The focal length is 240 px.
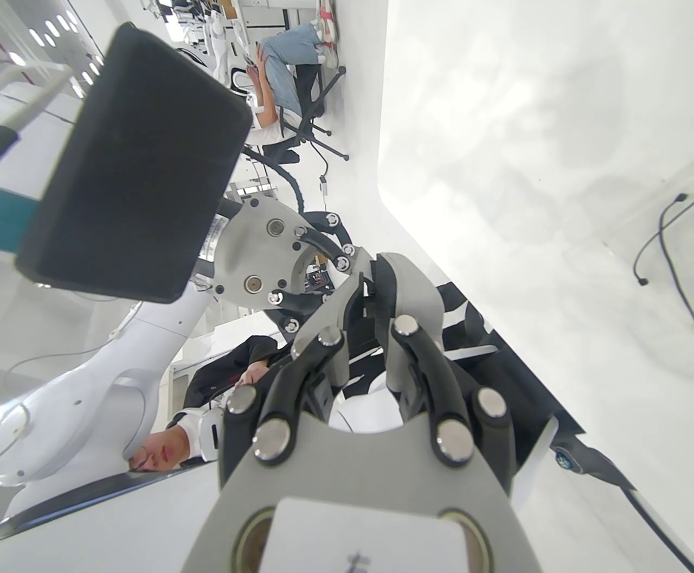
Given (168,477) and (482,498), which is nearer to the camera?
(482,498)

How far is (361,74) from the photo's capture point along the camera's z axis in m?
1.802

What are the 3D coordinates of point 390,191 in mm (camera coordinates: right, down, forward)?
(43, -143, 457)

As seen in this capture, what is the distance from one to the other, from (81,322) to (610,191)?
523.5 centimetres

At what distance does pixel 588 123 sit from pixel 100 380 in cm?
59.1

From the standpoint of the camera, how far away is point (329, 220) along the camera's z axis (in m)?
0.167

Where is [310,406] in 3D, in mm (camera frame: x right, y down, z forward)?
(-18, 43, 75)

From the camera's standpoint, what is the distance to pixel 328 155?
3.042 meters

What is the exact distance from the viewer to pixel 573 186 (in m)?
0.196

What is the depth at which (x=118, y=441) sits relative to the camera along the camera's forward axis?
0.325m

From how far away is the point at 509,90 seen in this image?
221 mm

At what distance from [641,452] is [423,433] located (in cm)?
28.8

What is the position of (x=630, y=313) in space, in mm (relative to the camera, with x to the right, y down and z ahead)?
(204, 35, 187)

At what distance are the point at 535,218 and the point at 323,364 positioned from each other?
245mm

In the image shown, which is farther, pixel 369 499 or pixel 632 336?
pixel 632 336

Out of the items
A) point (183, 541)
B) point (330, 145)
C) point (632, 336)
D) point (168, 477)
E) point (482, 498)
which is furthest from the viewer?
point (330, 145)

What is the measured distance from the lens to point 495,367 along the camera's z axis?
603mm

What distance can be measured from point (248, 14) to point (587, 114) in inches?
119.10

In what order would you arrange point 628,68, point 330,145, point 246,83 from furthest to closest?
point 330,145 → point 246,83 → point 628,68

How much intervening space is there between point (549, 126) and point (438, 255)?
211 millimetres

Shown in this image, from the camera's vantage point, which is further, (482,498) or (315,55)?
(315,55)

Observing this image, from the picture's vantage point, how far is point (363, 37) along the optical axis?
1.647m

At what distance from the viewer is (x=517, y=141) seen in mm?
227
